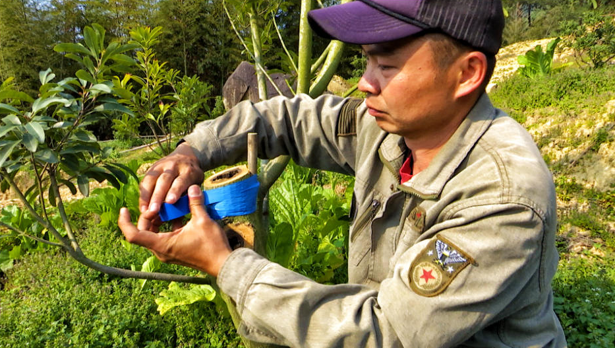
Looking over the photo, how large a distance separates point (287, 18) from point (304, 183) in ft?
15.5

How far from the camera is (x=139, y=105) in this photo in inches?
126

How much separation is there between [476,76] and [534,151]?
25 centimetres

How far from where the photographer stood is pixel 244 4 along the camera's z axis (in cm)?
218

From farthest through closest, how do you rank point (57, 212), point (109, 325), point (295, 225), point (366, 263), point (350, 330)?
point (57, 212) → point (295, 225) → point (109, 325) → point (366, 263) → point (350, 330)

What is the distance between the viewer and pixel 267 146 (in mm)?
1668

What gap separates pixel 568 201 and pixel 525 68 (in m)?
5.33

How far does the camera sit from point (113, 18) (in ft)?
42.7

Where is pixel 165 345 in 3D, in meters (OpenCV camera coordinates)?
(-0.87, 1.05, 2.43)

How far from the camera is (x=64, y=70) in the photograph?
507 inches

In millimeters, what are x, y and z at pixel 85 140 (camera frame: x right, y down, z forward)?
(-910, -138, 1627)

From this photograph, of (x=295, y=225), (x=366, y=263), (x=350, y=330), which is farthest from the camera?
(x=295, y=225)

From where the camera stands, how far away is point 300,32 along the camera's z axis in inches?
85.9

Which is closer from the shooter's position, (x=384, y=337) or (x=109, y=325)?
(x=384, y=337)

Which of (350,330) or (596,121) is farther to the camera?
(596,121)

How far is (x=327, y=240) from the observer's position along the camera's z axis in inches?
125

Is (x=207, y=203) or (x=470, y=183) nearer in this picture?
(x=470, y=183)

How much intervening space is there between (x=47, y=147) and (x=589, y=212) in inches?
167

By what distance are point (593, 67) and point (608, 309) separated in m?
7.24

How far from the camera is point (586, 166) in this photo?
14.5ft

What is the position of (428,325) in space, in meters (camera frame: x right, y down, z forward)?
(0.28, 0.34, 0.91)

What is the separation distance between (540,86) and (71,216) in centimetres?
763

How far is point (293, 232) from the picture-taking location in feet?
9.51
